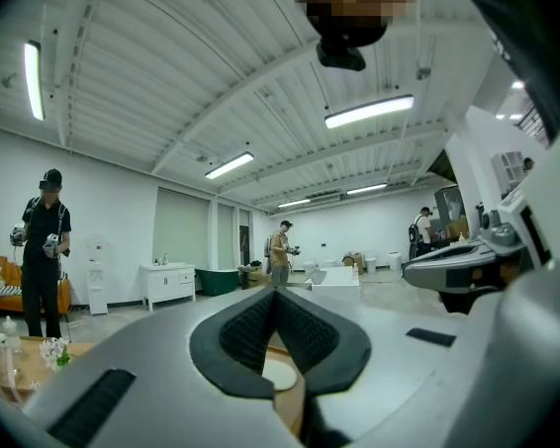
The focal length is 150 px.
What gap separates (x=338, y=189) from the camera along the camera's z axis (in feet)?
15.747

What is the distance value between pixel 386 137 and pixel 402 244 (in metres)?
3.825

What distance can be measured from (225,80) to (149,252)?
316.6 cm

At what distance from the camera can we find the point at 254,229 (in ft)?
17.634

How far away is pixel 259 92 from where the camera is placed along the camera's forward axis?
1373 millimetres

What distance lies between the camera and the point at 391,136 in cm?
202.8

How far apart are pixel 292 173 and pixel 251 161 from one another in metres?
1.105

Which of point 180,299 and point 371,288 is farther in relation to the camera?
point 371,288

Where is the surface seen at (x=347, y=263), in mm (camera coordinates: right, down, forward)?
(2193, 1294, 4598)

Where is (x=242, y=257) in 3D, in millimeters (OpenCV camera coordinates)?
(-1259, 1162, 4973)

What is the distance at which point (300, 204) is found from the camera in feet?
18.039

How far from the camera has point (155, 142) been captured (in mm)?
1833

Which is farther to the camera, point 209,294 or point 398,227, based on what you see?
point 398,227

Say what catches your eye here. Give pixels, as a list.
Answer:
- slipper [278,373]

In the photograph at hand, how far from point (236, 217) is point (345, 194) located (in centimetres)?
384.2

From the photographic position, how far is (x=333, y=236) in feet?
17.331

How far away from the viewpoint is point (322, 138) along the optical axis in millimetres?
2309

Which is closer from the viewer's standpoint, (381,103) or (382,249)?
(381,103)
